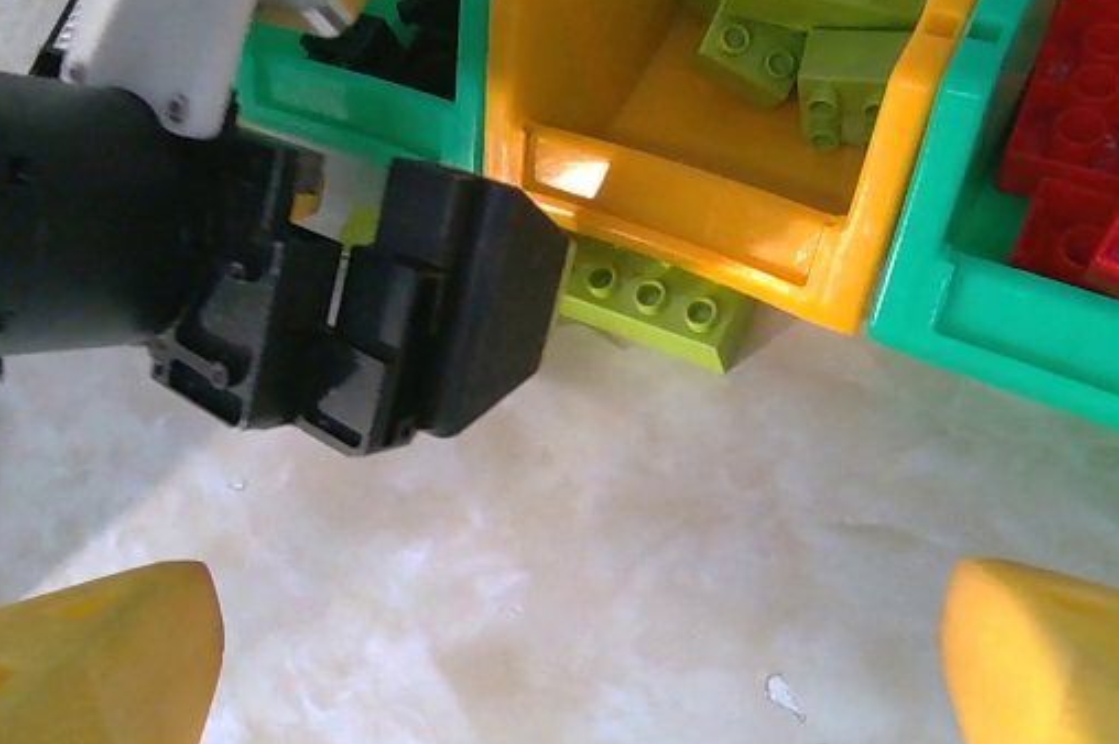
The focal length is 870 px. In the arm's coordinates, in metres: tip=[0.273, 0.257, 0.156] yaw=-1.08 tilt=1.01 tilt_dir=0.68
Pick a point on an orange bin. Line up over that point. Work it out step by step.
Orange bin: at (600, 27)
Going straight down, the gripper lands at: (746, 707)
Offset right in the picture: about -0.020 m
Offset up in the picture: about 0.191 m
Picture right, in the arm's axes = (cos(yaw), sin(yaw)) = (cos(-1.08), sin(-1.08)) = (0.471, -0.882)
Picture up, in the arm's axes = (-sin(yaw), cos(yaw)) = (0.882, 0.471)
Move = offset right * picture right + offset up * picture up = -0.020 * (0.471, -0.882) + 0.191 * (0.882, 0.471) = (0.159, 0.108) m
Target = tip + move = (0.273, 0.257) + (0.159, 0.108) = (0.432, 0.365) m
Length of the move = sqrt(0.159^2 + 0.108^2) = 0.192 m
Lined up already (within 0.02 m)? 0.192 >= 0.02, so no
